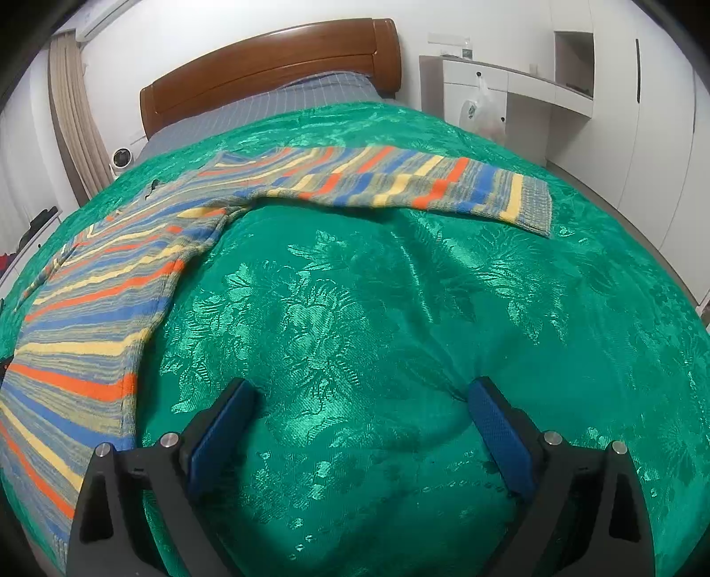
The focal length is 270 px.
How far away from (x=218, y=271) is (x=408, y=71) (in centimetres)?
182.4

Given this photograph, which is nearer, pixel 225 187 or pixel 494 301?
pixel 494 301

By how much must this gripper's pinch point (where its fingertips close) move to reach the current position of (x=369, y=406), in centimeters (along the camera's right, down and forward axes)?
(0.3, -0.2, -4.1)

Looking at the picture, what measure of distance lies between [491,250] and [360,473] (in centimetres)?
12.1

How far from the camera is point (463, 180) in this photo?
186 mm

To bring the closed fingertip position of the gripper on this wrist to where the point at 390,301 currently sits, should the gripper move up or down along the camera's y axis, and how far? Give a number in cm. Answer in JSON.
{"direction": "up", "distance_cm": 3.8}

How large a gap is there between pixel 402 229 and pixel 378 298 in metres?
0.057

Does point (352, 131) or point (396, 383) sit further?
point (352, 131)

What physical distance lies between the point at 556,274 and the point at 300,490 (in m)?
0.147

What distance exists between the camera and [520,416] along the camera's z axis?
6.9cm

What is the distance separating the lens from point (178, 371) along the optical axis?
9.8cm

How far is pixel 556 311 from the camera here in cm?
10.1

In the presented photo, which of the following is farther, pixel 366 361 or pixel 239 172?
pixel 239 172

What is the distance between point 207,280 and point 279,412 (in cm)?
9.0

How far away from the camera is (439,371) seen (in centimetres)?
9.6

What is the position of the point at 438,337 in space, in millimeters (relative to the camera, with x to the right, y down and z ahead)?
(32, 14, 105)

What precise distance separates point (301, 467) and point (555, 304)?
0.407 ft

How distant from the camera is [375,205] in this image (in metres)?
0.175

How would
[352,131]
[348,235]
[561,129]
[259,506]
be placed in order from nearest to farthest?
1. [259,506]
2. [348,235]
3. [352,131]
4. [561,129]

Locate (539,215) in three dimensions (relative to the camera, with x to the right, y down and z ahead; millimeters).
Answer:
(123, -60, 151)

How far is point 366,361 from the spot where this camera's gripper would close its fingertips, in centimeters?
3.3

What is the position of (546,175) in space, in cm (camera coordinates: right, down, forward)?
(19.4, -13.2, 21.2)

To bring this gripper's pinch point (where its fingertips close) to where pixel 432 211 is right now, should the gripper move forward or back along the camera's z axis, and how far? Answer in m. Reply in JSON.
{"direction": "forward", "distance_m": 0.033}

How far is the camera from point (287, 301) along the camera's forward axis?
0.123m

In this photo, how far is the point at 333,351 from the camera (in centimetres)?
10.4

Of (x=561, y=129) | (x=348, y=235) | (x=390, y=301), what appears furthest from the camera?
(x=561, y=129)

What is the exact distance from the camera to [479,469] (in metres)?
0.070
